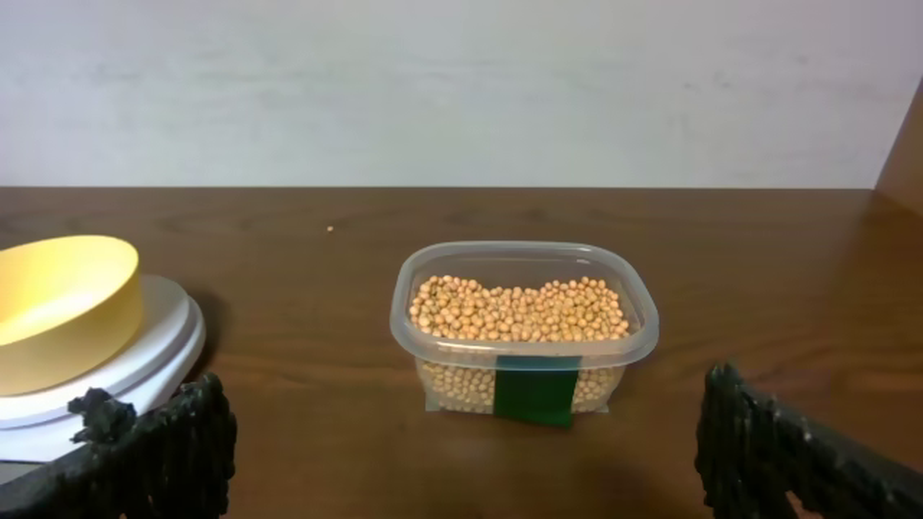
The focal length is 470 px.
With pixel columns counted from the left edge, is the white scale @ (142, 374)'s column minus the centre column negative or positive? negative
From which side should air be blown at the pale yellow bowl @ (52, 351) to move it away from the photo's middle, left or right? right
